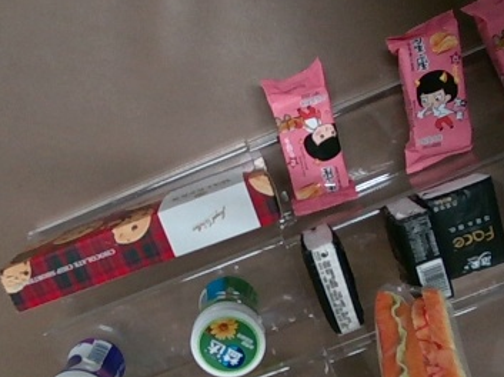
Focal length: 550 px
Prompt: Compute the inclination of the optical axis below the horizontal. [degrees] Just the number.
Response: 82

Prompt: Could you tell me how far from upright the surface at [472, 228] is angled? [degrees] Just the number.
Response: 86

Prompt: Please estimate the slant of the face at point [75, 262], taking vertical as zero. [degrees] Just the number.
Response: 89

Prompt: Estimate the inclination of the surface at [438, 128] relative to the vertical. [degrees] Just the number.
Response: 86

